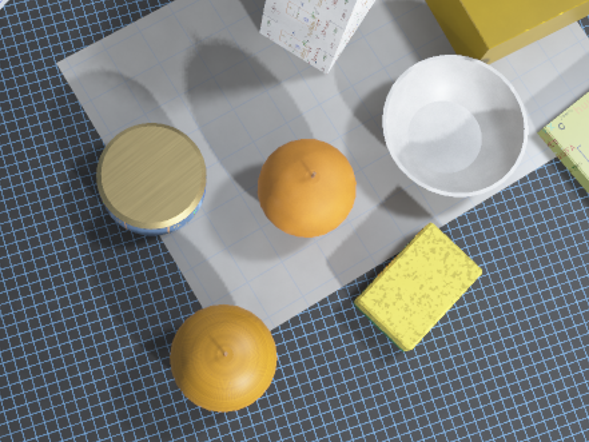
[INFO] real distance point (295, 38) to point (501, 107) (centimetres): 18
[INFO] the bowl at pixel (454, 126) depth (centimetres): 79
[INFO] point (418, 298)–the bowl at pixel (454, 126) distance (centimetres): 15
